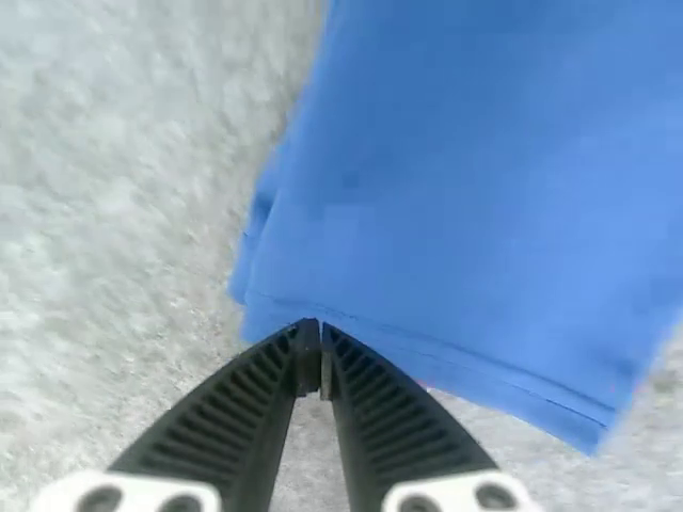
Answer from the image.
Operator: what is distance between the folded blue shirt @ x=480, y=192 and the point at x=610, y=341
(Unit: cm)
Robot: about 7.3 centimeters
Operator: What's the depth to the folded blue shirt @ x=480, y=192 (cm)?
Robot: about 16.8 centimeters
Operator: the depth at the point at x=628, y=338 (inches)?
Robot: about 6.9 inches
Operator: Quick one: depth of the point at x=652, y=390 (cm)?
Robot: about 22.4 centimeters
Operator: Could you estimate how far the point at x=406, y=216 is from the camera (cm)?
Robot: about 17.1 centimeters
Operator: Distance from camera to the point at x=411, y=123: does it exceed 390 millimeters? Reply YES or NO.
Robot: NO
